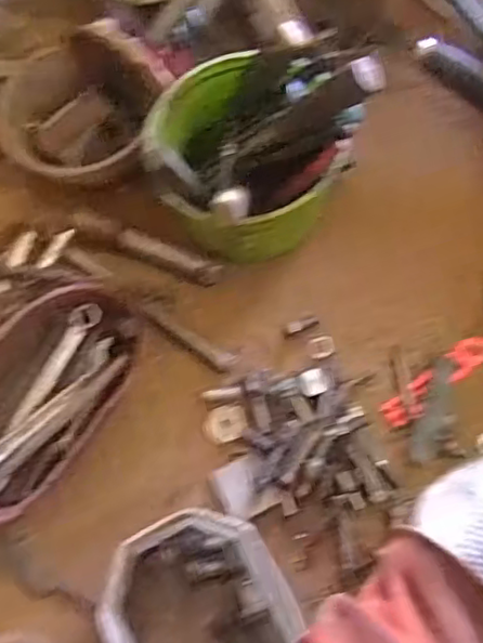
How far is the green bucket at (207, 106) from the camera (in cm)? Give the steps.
Edges: (165, 90), (305, 238)
Real size ≈ 18.0 cm
Apparent size = sqrt((305 - 165)^2 + (238 - 90)^2) = 204 px
Focal length ≈ 690 px
Distance from the camera = focal length * real size / apparent size = 690 * 18.0 / 204 = 60.9 cm
